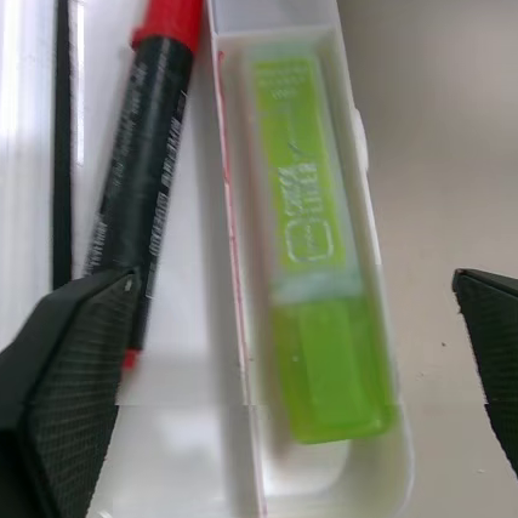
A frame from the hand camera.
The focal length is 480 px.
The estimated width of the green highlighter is 0.02 meters.
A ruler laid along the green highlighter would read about 0.10 meters.
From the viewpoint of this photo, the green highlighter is 0.11 meters away.
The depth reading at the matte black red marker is 0.12 meters.
